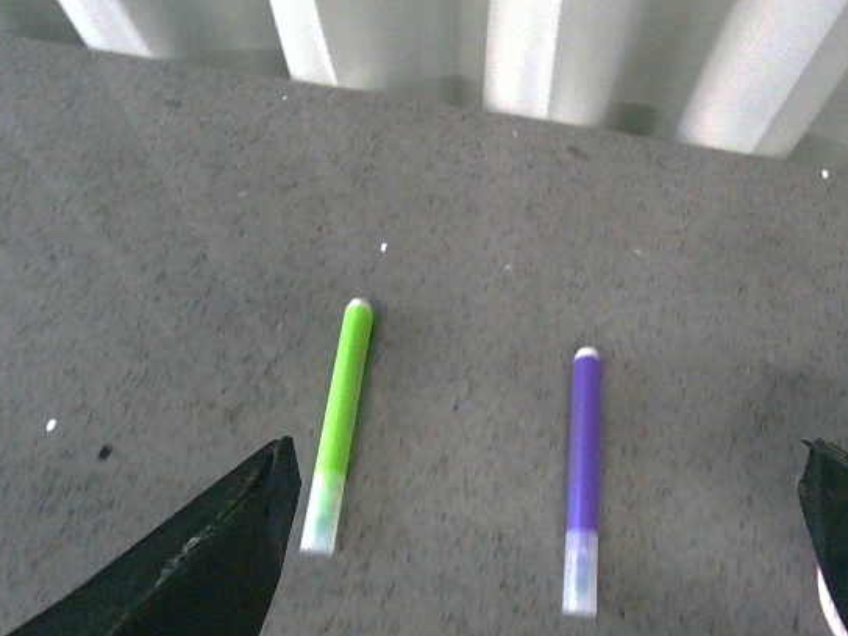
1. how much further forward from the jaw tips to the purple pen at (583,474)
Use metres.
~0.153 m.
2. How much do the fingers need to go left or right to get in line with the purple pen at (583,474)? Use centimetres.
Right: 3.8 cm.
